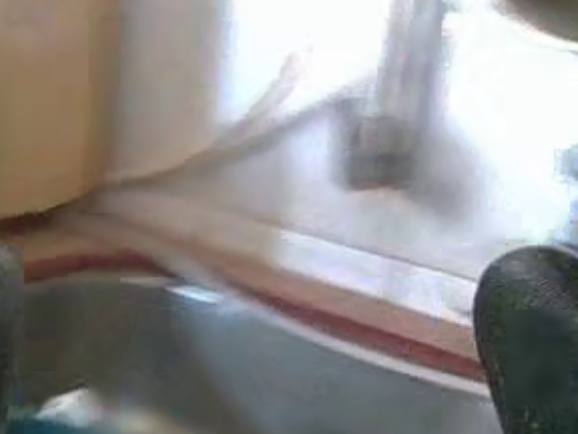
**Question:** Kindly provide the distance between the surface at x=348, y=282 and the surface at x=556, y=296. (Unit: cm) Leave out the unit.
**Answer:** 60.5

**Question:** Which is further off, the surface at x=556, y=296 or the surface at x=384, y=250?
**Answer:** surface at x=384, y=250

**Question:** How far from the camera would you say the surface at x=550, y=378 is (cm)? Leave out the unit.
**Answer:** 8.5

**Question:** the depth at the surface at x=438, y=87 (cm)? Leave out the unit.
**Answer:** 63.4

